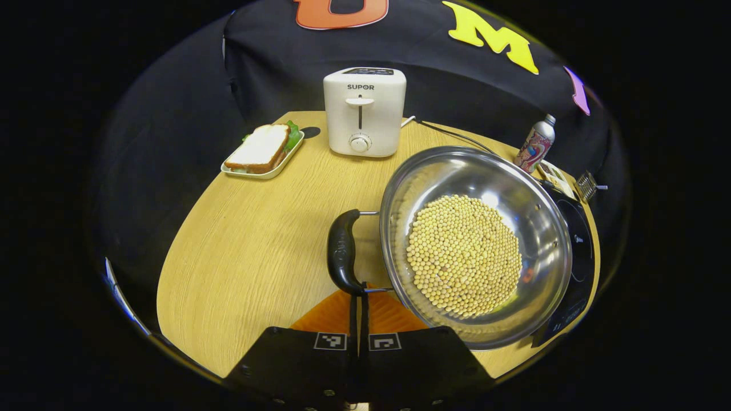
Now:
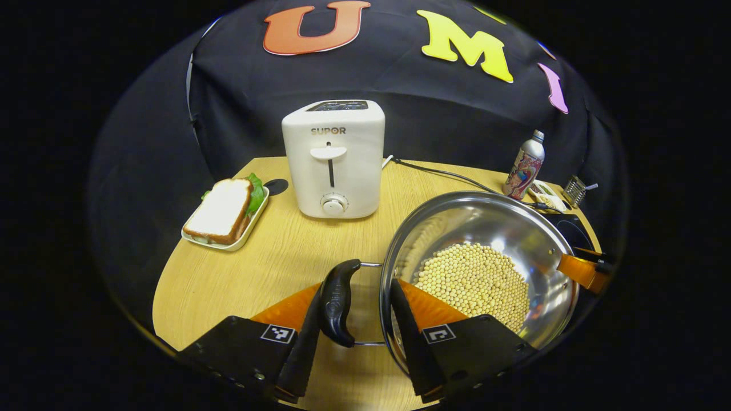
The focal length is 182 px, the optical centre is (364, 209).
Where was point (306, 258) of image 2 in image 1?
[331, 185]
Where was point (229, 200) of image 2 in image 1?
[270, 139]
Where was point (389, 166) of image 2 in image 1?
[410, 125]
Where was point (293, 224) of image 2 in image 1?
[323, 159]
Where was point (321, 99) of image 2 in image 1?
[353, 66]
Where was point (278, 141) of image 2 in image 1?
[314, 96]
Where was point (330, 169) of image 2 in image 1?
[360, 114]
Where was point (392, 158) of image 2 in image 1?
[413, 119]
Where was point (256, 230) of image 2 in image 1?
[291, 163]
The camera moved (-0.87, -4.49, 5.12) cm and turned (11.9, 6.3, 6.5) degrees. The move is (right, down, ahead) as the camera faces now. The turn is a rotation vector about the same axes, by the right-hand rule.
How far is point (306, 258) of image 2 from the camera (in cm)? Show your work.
In image 1: (331, 185)
Lens distortion: too large to triangulate
Depth by eye ≈ 19.8 cm
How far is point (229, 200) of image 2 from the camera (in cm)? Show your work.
In image 1: (270, 139)
Lens distortion: too large to triangulate
Depth by eye ≈ 21.2 cm
